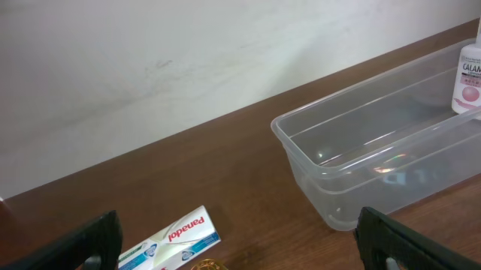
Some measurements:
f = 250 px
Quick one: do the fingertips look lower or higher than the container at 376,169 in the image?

lower

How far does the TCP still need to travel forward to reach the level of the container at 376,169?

10.9 centimeters

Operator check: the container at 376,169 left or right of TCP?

right

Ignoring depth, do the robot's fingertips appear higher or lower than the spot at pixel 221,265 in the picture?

higher

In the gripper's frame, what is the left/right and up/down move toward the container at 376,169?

right: 12.1 centimeters, down: 4.9 centimeters

